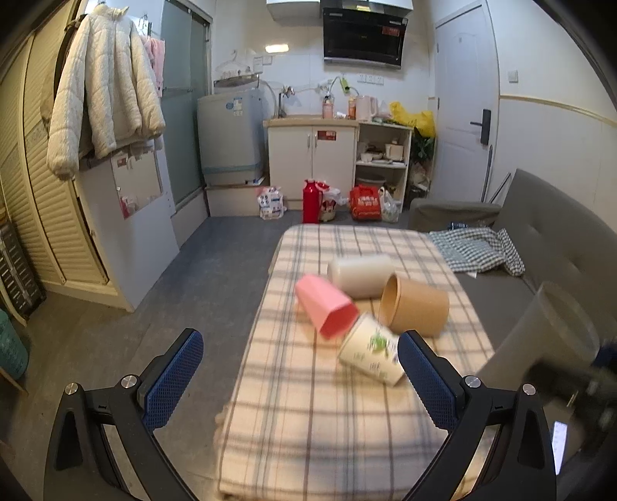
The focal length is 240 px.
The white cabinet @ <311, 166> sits 182 centimetres from the camera.
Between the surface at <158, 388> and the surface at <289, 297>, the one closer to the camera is the surface at <158, 388>.
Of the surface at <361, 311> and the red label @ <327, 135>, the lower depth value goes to the surface at <361, 311>.
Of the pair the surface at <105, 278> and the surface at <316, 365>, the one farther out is the surface at <105, 278>.
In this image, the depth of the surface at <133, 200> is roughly 99 centimetres.
